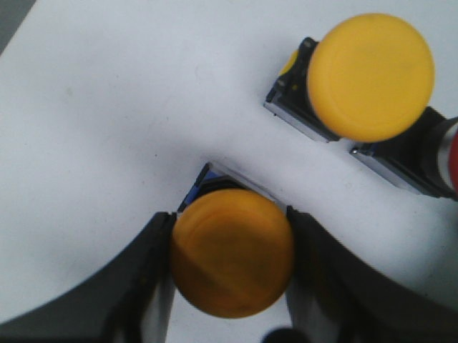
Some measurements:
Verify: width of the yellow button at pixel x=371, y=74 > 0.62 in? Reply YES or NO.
YES.
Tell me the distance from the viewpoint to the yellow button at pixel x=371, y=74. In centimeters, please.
About 10.5 cm.
